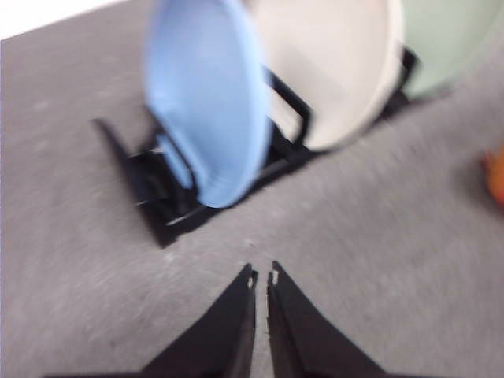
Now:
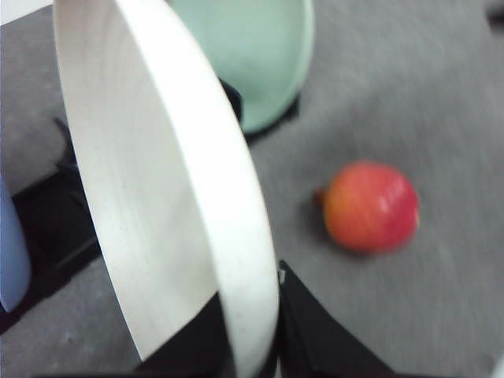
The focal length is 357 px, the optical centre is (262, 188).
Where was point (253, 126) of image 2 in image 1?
[419, 92]
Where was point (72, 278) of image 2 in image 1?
[250, 197]
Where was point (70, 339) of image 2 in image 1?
[251, 244]
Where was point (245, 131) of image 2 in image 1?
[408, 97]
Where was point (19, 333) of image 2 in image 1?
[207, 233]
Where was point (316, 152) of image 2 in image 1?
[469, 127]
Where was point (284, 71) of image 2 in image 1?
[464, 44]
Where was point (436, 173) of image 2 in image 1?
out of view
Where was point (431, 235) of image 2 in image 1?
out of view
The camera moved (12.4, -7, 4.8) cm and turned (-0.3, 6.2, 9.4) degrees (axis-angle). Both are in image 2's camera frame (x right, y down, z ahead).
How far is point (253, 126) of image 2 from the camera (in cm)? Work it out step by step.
Same point in image 1: (419, 92)
Lens distortion: small
Corrected for the turn = (419, 92) rotated by (0.3, -6.2, -9.4) degrees = (358, 73)
Disparity in x = 358 - 253 = 105 px
Pixels from centre = 358 - 262 = 96 px
Depth = (focal length * move right - pixels from centre * move ahead) / disparity = (357 * 12.4 - 96 * 4.8) / 105 = (4426.8 - 460.8) / 105 = 3966 / 105 = 37.8 cm
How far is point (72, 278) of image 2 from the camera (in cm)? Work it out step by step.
Same point in image 1: (250, 197)
Lens distortion: small
Corrected for the turn = (250, 197) rotated by (0.3, -6.2, -9.4) degrees = (213, 200)
Disparity in x = 213 - 72 = 141 px
Pixels from centre = 213 - 262 = -49 px
Depth = (focal length * move right - pixels from centre * move ahead) / disparity = (357 * 12.4 - (-49) * 4.8) / 141 = (4426.8 - (-235.2)) / 141 = 4662 / 141 = 33.1 cm
